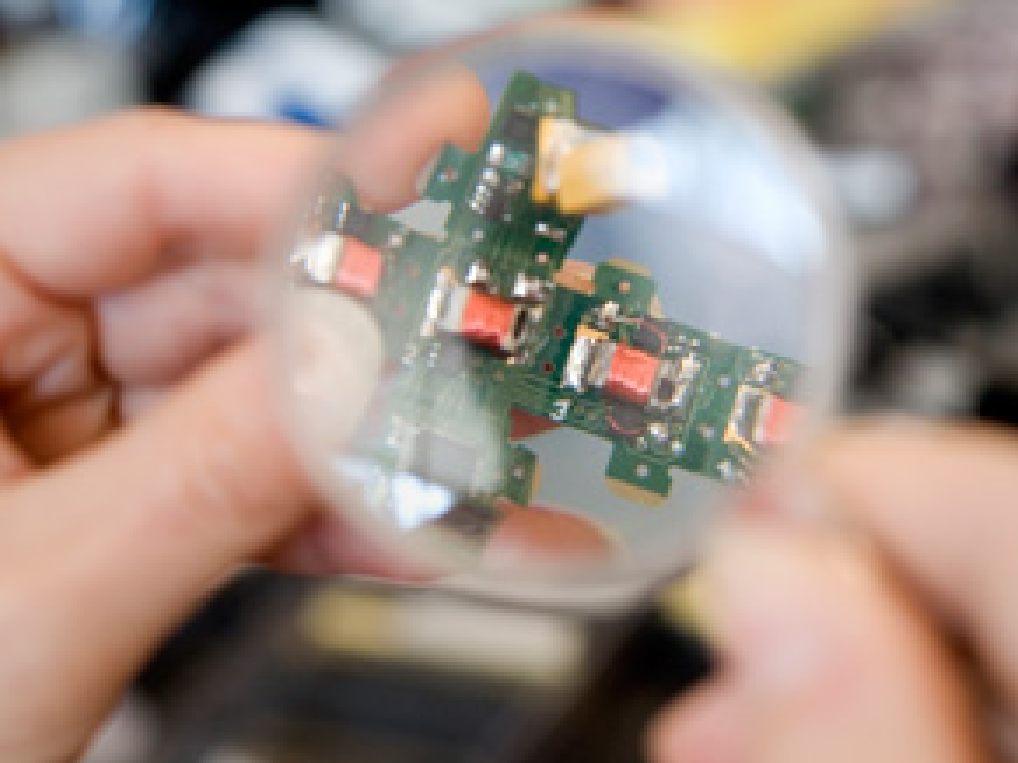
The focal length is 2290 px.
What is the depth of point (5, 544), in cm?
21.0
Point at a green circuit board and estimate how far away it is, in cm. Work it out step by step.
Location: (533, 330)
Edge pixels: (330, 194), (743, 477)
Span in the image = √((743 − 330)² + (477 − 194)²) = 501 px
True span ≈ 4.5 cm
Distance = focal length × true span ÷ span in the image = 2290 × 4.5 ÷ 501 = 20.6 cm
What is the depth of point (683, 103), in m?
0.218
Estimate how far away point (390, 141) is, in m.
0.208
